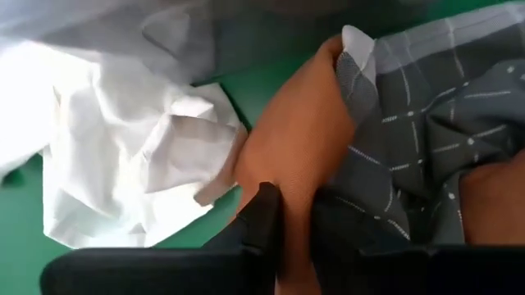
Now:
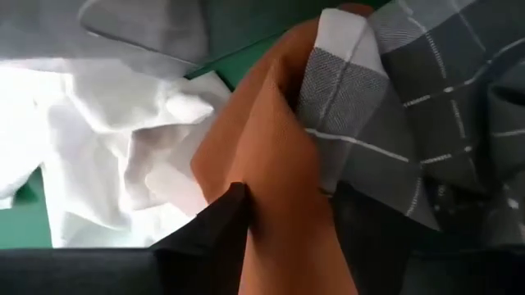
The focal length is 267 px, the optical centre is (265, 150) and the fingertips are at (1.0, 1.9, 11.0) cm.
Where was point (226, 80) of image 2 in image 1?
[228, 92]
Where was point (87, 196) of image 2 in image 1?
[87, 180]
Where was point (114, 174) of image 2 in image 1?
[113, 163]
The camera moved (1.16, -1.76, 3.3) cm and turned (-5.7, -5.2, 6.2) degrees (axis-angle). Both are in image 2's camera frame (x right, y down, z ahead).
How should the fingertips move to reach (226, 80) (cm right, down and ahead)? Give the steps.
Match in image 1: (228, 92)
Lens distortion: small
With the camera's turn undone = (228, 92) rotated by (5.7, 5.2, -6.2) degrees = (244, 67)
Shift in x = 244 − 226 = 18 px
Pixels from centre = 244 − 265 = -21 px
Depth = (focal length × move right − pixels from centre × move ahead) ÷ shift = (267 × 1.16 − (-21) × 3.3) ÷ 18 = (309.72 − (-69.3)) ÷ 18 = 379.02 ÷ 18 = 21.1 cm
Right of the camera = (x − centre x) × depth ÷ focal length = (226 − 265) × 21.1 ÷ 267 = -3.1 cm
Down from the camera = (y − centre y) × depth ÷ focal length = (80 − 150) × 21.1 ÷ 267 = -5.5 cm
Offset = (right, down, depth) − fingertips = (-3.1, -5.5, 21.1) − (1.0, 1.9, 11.0) = (-4.1, -7.4, 10.1) cm
Between the fingers? no
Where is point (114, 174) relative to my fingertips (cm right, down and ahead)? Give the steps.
Match in image 1: (113, 163)
Lens distortion: small
With the camera's turn undone = (113, 163) rotated by (5.7, 5.2, -6.2) degrees = (145, 151)
Shift in x = 145 − 114 = 31 px
Pixels from centre = 145 − 265 = -120 px
Depth = (focal length × move right − pixels from centre × move ahead) ÷ shift = (267 × 1.16 − (-120) × 3.3) ÷ 31 = (309.72 − (-396)) ÷ 31 = 705.72 ÷ 31 = 22.8 cm
Right of the camera = (x − centre x) × depth ÷ focal length = (114 − 265) × 22.8 ÷ 267 = -12.9 cm
Down from the camera = (y − centre y) × depth ÷ focal length = (174 − 150) × 22.8 ÷ 267 = 2.0 cm
Offset = (right, down, depth) − fingertips = (-12.9, 2.0, 22.8) − (1.0, 1.9, 11.0) = (-13.9, 0.1, 11.8) cm
Between the fingers? no
